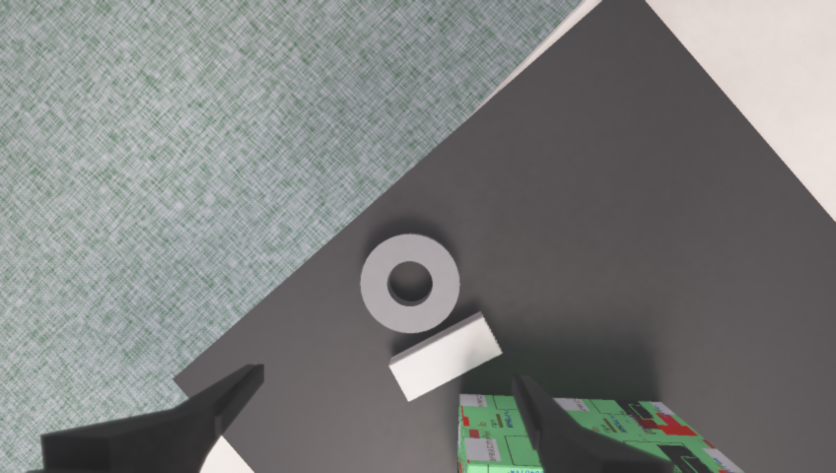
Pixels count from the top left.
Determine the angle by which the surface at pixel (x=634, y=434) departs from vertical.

0°.

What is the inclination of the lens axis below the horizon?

86°.

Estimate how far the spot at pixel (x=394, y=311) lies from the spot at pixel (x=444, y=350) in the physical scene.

4.4 cm.

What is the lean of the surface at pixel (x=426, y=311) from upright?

90°.

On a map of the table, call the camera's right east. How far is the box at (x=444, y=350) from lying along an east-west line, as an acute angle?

28°.

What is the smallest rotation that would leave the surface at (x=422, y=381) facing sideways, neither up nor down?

90°.

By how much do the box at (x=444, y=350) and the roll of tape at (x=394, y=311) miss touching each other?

0.9 cm.

